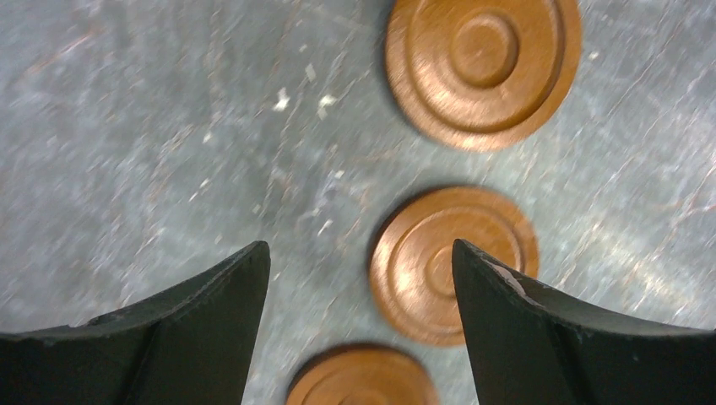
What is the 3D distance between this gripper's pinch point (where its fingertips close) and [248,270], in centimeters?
4.6

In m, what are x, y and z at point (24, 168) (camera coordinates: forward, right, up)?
(0.199, -0.187, 0.019)

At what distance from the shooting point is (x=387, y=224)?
221 mm

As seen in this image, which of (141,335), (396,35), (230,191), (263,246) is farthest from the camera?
(230,191)

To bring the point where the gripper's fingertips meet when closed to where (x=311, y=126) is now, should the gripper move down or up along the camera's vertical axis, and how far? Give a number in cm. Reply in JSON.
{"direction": "up", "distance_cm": 6.2}

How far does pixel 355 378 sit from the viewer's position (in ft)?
0.806

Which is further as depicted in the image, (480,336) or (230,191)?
(230,191)

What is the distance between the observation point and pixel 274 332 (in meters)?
0.240

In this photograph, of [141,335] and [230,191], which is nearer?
[141,335]

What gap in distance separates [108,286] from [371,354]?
169mm

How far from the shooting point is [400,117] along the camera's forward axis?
21.2 centimetres

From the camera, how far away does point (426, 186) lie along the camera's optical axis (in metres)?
0.224

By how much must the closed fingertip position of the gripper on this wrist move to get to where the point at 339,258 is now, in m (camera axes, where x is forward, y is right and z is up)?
(0.082, -0.013, -0.016)

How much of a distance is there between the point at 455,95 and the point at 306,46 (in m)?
0.086

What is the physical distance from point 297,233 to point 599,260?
206 millimetres

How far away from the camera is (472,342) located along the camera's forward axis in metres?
0.120

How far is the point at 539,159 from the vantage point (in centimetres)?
22.7

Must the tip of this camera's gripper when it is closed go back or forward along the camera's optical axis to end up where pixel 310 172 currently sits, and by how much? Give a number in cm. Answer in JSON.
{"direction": "forward", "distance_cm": 6.6}

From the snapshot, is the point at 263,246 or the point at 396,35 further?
the point at 396,35

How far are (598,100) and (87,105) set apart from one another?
292mm

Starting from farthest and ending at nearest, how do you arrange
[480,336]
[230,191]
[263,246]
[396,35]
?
[230,191]
[396,35]
[263,246]
[480,336]

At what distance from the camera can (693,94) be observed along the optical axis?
0.739 feet

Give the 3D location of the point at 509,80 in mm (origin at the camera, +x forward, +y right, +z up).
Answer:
(204, 82, 69)

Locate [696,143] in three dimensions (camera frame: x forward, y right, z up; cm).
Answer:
(23.4, 21.5, 3.9)

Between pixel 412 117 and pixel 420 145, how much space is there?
0.074 feet

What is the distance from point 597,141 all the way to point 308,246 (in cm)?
19.2

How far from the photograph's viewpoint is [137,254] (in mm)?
218
